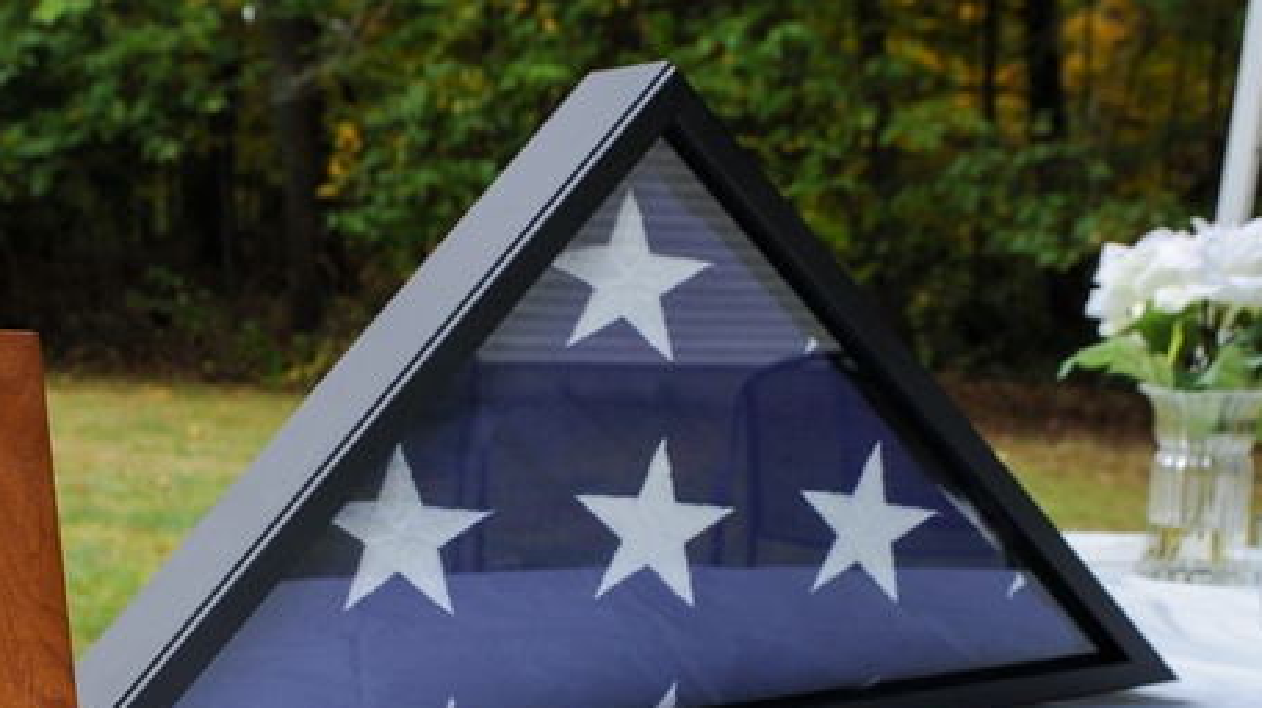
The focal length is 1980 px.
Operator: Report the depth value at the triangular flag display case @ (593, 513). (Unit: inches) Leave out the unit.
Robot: 38.8
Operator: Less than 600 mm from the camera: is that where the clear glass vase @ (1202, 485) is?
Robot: no
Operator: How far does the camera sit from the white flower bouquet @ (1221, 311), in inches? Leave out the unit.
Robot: 57.1
